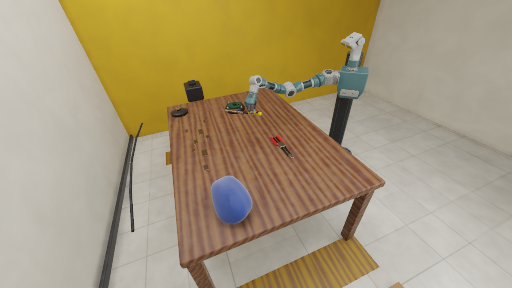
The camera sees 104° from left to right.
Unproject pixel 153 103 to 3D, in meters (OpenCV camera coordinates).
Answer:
(-1.440, -0.569, 2.813)

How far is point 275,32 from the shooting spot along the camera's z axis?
2898mm

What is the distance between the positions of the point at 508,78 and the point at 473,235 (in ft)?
6.091

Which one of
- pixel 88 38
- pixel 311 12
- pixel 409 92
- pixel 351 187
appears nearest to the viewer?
pixel 351 187

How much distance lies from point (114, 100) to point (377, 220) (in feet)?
10.774

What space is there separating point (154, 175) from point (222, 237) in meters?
1.721

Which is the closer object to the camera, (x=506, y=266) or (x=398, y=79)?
(x=506, y=266)

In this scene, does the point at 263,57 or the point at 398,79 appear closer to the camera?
the point at 263,57

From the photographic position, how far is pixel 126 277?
1.493m

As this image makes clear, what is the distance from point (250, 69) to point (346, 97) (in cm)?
181.4

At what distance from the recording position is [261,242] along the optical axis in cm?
165.7

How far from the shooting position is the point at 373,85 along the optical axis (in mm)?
3756

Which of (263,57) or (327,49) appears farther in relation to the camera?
(327,49)

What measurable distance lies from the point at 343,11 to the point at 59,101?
369.7 centimetres

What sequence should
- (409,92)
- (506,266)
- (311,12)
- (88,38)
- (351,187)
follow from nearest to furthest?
(351,187), (506,266), (88,38), (311,12), (409,92)

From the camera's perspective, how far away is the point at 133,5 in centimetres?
218.1

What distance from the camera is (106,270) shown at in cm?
147.2

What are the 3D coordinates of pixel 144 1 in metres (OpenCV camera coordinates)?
(-1.223, -1.563, 2.196)

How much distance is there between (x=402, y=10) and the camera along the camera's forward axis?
9.791ft

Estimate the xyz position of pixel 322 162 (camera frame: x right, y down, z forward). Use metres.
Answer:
(0.447, 0.124, 1.346)

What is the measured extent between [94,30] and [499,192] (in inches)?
175.67

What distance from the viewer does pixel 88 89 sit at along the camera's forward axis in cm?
208.0

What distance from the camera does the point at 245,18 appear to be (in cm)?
265.5
